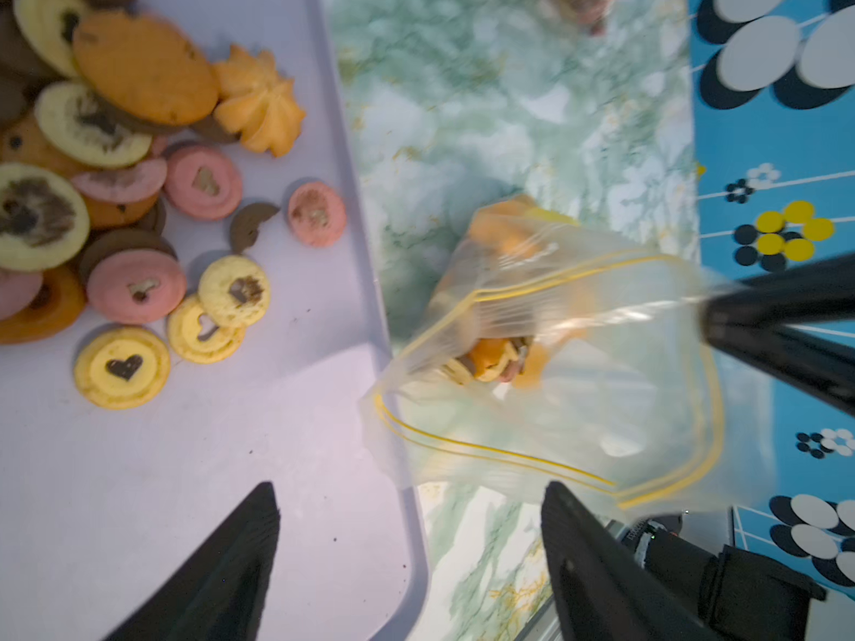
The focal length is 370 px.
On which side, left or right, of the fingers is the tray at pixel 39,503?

Left

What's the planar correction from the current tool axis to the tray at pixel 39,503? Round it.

14 centimeters to the left; 4 centimeters down

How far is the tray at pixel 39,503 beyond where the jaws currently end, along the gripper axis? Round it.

3 centimeters

